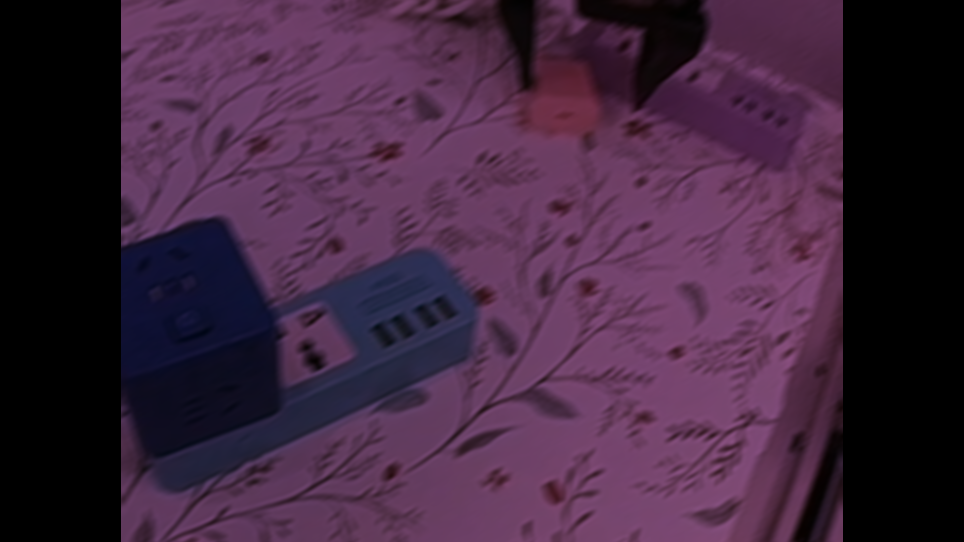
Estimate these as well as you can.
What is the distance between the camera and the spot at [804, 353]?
Maybe 40.4 cm.

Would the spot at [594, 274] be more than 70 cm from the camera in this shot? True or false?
False

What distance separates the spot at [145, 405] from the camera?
Its depth is about 25.4 cm.

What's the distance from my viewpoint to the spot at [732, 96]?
The camera is 49.4 cm from the spot at [732, 96].

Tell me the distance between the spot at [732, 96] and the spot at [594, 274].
Approximately 17.2 cm.

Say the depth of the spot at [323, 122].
Somewhere near 47.0 cm.

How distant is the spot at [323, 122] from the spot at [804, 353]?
I'd say 30.5 cm.

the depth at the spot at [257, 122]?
46.3 cm from the camera.

